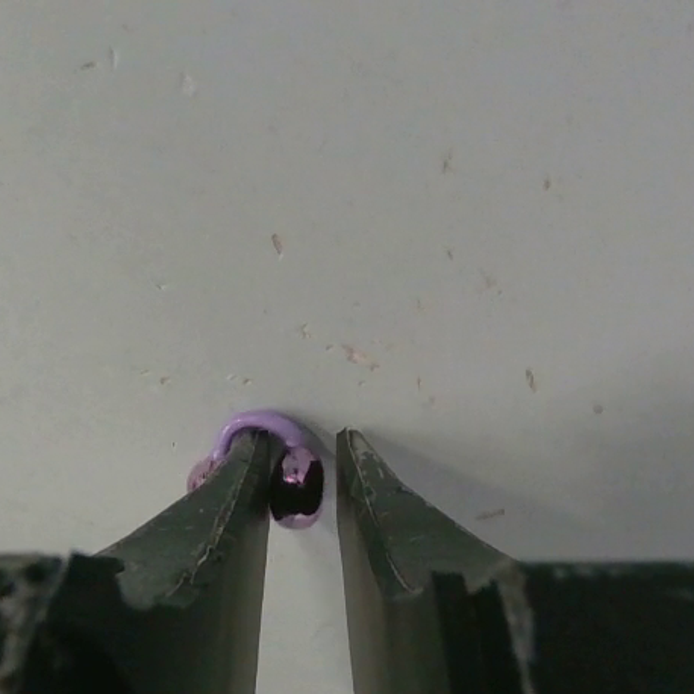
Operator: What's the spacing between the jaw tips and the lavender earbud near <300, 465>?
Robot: around 0.6 centimeters
